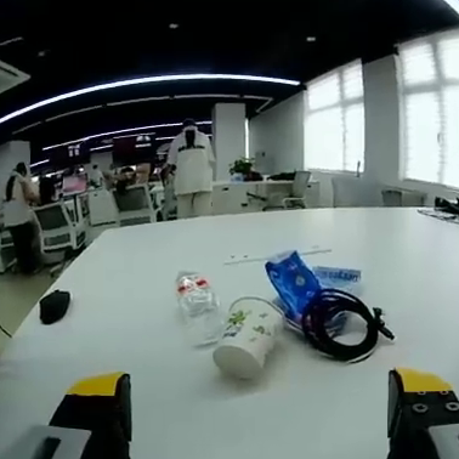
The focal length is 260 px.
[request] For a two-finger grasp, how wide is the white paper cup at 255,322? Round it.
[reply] 6 centimeters
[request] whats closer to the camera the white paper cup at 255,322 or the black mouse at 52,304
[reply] the white paper cup
